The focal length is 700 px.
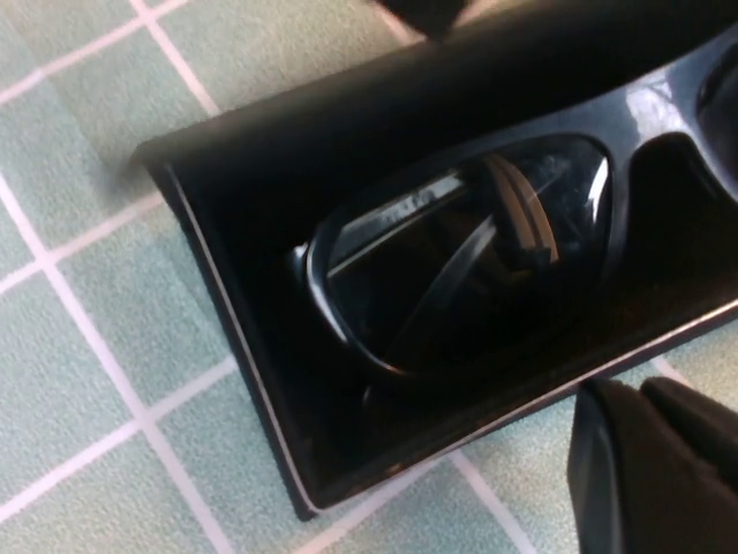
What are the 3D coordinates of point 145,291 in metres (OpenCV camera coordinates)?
(-0.047, 0.000, 0.150)

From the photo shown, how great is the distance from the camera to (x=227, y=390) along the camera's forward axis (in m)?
0.145

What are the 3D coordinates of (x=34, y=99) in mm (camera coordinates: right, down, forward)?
(-75, -44, 161)

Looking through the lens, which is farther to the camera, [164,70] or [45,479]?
[164,70]

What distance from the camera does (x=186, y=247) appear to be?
152 millimetres

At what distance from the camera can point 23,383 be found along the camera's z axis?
0.144 m

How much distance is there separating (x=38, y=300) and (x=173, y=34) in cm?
6.9

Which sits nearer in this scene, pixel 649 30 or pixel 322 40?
pixel 649 30

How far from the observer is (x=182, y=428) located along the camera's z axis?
0.467ft

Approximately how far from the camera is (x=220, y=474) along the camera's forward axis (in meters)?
0.140

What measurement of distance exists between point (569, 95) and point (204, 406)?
0.094 meters

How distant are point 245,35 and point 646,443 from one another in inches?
5.06

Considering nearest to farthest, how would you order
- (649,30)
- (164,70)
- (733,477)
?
(733,477), (649,30), (164,70)

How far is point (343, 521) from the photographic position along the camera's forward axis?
138 millimetres

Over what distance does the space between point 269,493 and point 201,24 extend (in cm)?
10.9

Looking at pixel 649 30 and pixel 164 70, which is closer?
pixel 649 30

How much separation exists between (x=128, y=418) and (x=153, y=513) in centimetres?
1.9

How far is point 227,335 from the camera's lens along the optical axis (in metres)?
0.146

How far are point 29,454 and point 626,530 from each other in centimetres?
11.8

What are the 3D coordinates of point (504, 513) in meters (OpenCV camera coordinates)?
(0.028, 0.044, 0.140)

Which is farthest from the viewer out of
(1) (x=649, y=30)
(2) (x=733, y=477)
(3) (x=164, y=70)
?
(3) (x=164, y=70)

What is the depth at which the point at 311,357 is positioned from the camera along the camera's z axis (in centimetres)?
13.2

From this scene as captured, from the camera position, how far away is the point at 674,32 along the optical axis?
0.133 m
